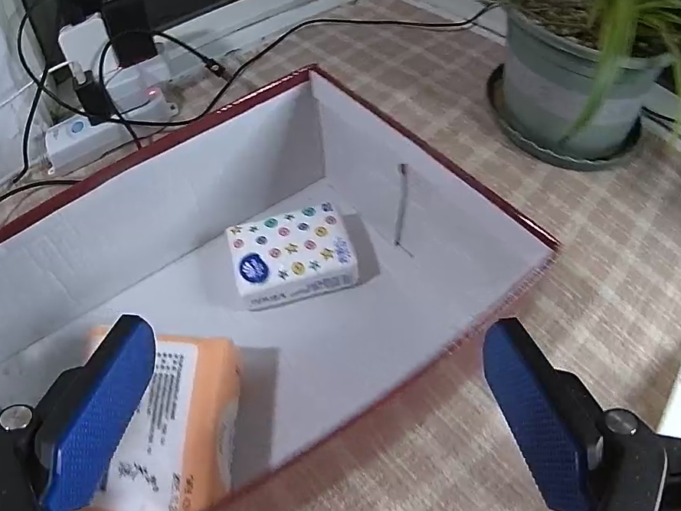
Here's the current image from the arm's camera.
The potted plant at [619, 5] has a depth from the camera of 220 millimeters.
The range from the camera to the box at [296, 254] is 283 millimeters.
The box at [296, 254] is approximately 73 millimeters in width.
